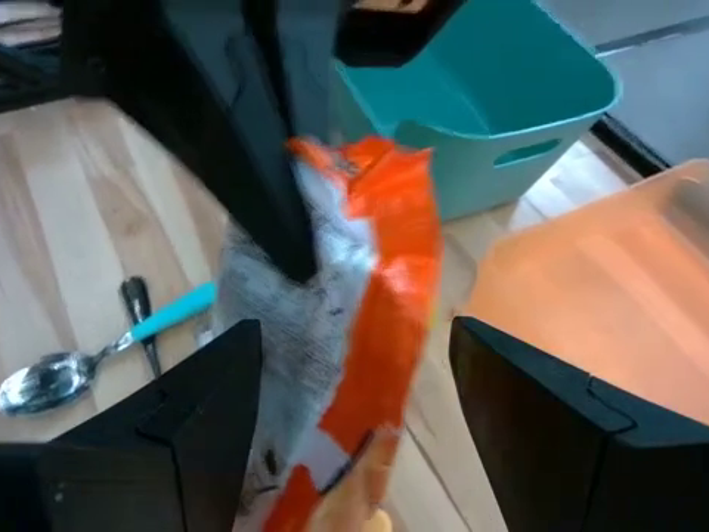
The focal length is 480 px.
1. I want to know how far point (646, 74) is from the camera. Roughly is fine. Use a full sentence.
From the viewpoint of this photo, point (646, 74) is 229 cm away.
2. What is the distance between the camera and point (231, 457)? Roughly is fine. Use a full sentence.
In camera coordinates, point (231, 457) has a depth of 8 cm.
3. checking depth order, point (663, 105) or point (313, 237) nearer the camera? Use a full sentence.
Between point (663, 105) and point (313, 237), the lens is nearest to point (313, 237).
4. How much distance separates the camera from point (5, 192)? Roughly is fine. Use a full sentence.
The depth at point (5, 192) is 38 cm.
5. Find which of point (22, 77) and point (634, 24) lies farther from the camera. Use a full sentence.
Of point (22, 77) and point (634, 24), the one sitting further away is point (634, 24).
